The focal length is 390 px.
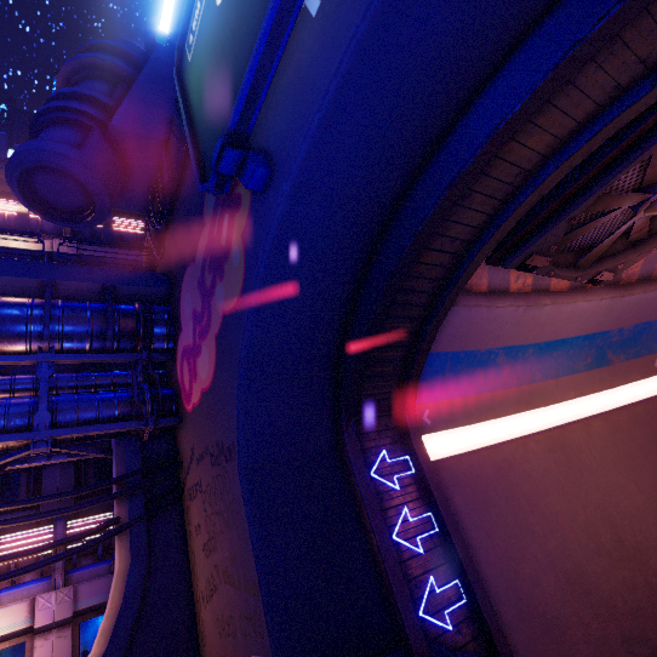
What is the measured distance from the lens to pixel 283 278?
7.74 meters

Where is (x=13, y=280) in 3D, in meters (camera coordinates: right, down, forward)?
(-8.70, -1.33, 10.65)

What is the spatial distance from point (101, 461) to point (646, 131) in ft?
58.6

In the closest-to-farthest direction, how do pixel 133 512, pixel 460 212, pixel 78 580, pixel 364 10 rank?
1. pixel 364 10
2. pixel 460 212
3. pixel 133 512
4. pixel 78 580

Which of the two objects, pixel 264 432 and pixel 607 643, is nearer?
pixel 264 432

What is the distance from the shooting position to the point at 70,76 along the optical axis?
1331cm

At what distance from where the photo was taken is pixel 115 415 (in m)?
10.9

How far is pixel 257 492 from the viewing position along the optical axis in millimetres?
7881

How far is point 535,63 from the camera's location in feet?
18.6

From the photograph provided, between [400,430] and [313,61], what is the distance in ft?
28.2

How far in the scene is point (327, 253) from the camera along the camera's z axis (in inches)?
314

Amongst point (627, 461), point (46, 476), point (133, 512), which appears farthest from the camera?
point (627, 461)

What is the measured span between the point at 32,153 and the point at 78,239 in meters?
2.87

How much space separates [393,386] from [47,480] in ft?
38.6

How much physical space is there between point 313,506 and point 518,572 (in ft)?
21.1

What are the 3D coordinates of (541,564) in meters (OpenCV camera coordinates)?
(5.94, 6.58, 10.97)

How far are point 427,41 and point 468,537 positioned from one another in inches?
435

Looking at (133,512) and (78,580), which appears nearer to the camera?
(133,512)

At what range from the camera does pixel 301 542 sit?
25.5 ft

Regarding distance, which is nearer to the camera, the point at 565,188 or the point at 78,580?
the point at 565,188

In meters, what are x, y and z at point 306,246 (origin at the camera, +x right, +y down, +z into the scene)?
(-0.44, -1.61, 7.61)

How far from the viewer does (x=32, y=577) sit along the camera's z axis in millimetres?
11445

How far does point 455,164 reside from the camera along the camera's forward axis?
6790 mm
